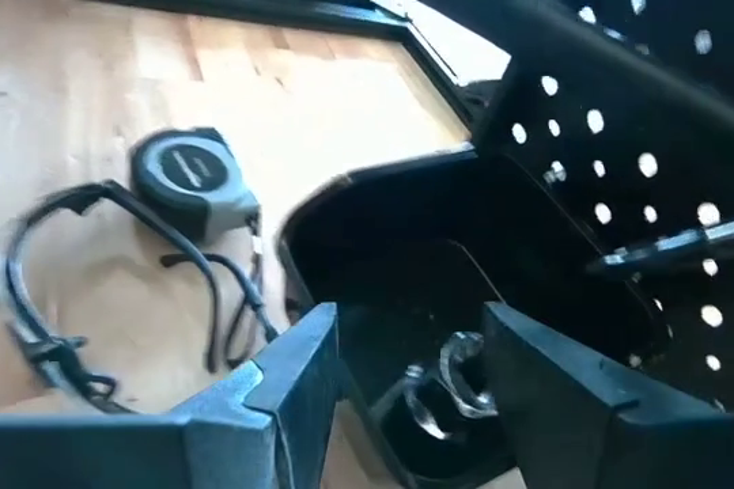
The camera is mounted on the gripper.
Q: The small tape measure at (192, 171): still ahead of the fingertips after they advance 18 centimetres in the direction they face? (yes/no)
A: no
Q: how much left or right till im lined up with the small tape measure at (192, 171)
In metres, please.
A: Best guess: 0.105 metres left.
